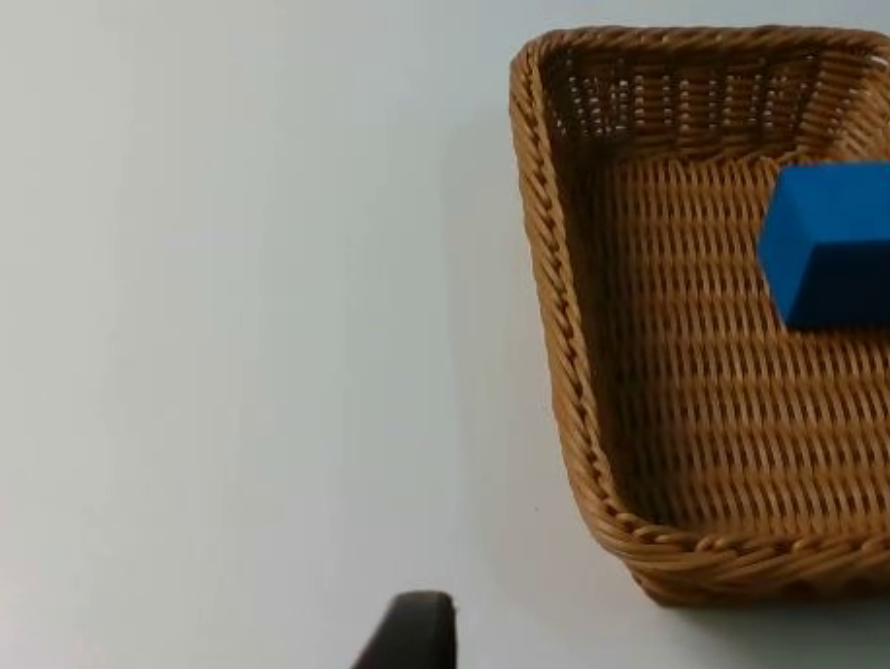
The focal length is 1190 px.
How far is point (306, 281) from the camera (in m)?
0.537
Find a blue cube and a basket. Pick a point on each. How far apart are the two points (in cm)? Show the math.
Blue cube: at (846, 238), depth ≈ 48.8 cm
Basket: at (751, 457), depth ≈ 47.8 cm
Offset across the image ≈ 9.8 cm
Depth offset = 48.8 − 47.8 = 1.0 cm
Distance = √(offset across the image² + depth offset²) = √(9.8² + 1.0²) = 9.9 cm
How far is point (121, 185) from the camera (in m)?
0.570
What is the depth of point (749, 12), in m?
0.704
